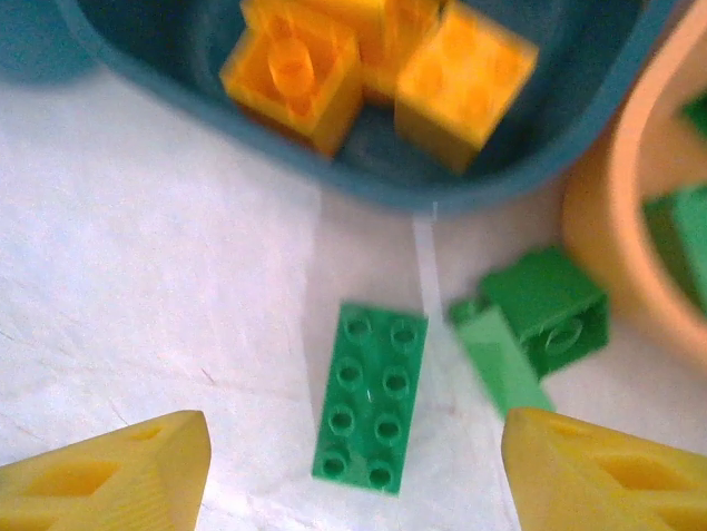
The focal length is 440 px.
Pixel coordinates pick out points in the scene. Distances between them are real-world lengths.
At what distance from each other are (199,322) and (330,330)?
5.4cm

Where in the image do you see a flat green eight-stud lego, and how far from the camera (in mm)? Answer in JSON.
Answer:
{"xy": [370, 397], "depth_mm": 150}

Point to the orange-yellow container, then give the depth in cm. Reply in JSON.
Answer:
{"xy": [619, 228], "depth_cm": 10.4}

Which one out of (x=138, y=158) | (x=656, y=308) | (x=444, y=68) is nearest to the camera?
(x=656, y=308)

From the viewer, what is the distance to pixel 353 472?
0.15 metres

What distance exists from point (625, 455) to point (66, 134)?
0.22 m

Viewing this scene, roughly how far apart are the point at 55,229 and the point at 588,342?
21.8 centimetres

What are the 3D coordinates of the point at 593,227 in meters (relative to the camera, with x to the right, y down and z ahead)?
(0.068, -0.011, 0.123)

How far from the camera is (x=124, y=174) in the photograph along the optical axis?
0.18 meters

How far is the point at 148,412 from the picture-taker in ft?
0.58

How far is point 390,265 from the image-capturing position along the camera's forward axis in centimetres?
17.3

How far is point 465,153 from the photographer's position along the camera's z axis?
145 millimetres

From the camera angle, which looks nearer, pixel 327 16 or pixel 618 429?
pixel 327 16

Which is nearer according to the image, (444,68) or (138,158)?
(444,68)

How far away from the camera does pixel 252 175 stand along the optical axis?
179mm

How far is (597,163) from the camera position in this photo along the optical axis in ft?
0.38

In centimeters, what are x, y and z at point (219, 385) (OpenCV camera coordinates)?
(-5.4, 4.9, 17.6)

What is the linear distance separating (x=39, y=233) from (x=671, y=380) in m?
0.26

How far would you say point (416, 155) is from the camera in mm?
171
